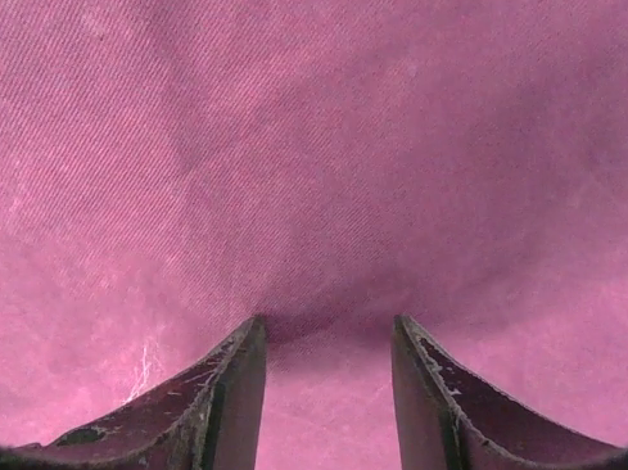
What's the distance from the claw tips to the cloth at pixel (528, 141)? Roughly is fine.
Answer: 7 cm
